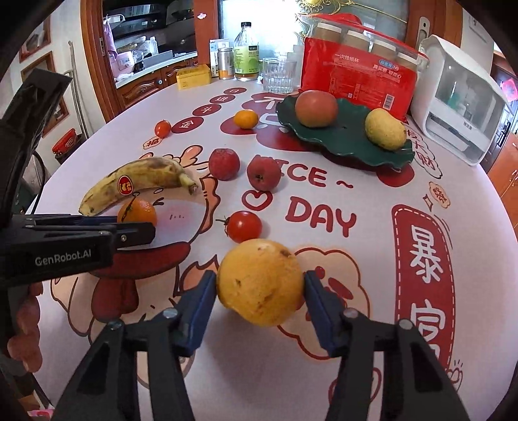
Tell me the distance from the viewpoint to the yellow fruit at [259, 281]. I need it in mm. 96
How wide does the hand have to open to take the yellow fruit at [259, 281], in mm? 50
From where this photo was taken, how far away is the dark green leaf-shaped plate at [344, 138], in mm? 262
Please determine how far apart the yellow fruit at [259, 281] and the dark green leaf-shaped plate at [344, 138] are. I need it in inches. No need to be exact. 10
